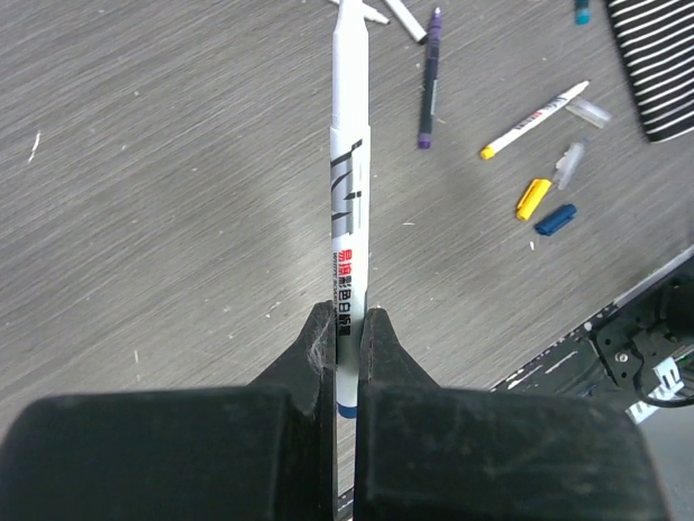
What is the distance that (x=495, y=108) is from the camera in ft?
1.296

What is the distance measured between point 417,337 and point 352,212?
29.8 cm

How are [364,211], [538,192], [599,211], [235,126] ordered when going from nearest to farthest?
[364,211] < [235,126] < [538,192] < [599,211]

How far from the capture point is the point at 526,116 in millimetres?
401

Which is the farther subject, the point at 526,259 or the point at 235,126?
the point at 526,259

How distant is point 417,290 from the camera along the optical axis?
0.391 metres

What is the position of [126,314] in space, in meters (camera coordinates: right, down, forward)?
(-0.173, 0.043, 0.344)

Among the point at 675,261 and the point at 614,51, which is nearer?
the point at 614,51

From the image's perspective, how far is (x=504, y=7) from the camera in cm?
39.0

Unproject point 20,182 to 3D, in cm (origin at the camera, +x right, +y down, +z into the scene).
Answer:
(-24.1, -5.8, 32.3)

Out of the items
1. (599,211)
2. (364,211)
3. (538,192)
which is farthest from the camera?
(599,211)

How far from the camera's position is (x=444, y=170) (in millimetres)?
389

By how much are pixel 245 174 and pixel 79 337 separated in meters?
0.180

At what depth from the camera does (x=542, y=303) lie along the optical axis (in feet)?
1.369

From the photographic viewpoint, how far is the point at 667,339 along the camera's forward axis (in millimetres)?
436

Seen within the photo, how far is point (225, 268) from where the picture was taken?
356mm

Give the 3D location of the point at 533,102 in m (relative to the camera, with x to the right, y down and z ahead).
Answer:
(0.172, -0.146, 0.402)

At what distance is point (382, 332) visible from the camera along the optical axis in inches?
4.52

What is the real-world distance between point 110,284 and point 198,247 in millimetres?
72

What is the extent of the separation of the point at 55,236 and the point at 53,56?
13.2 centimetres

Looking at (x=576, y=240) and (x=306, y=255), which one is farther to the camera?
(x=576, y=240)

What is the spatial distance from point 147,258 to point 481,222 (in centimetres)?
28.5

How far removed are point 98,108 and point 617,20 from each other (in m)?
0.458
